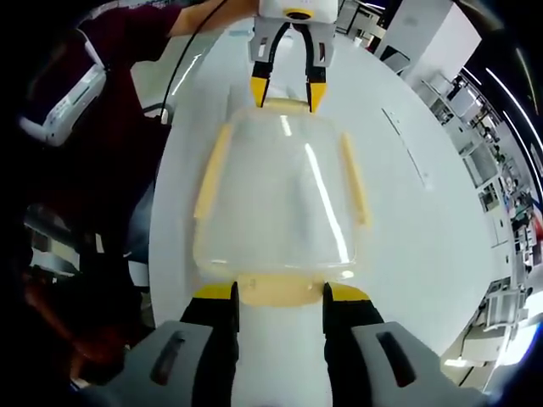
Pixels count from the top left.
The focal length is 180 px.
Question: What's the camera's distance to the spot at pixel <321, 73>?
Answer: 17.2 cm

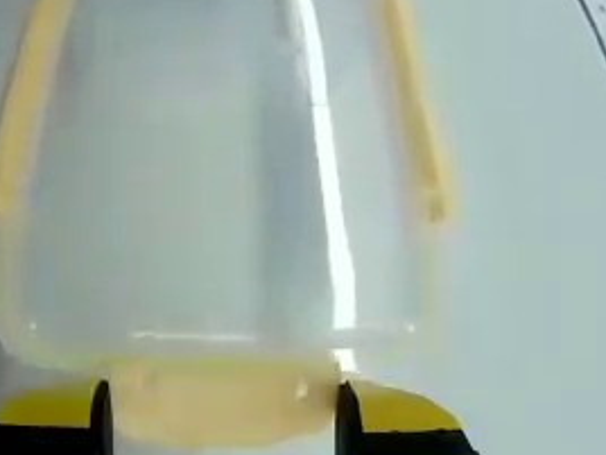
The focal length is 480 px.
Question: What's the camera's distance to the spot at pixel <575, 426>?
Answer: 23.9 cm

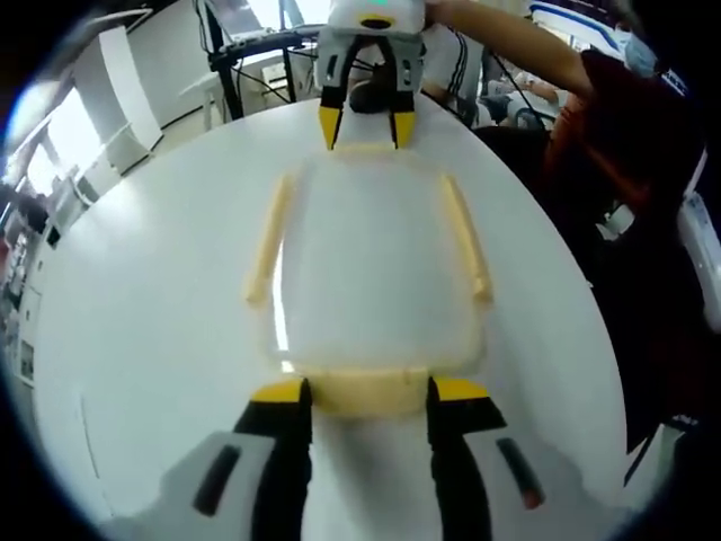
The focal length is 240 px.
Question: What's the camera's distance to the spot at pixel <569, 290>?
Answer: 14.6 cm

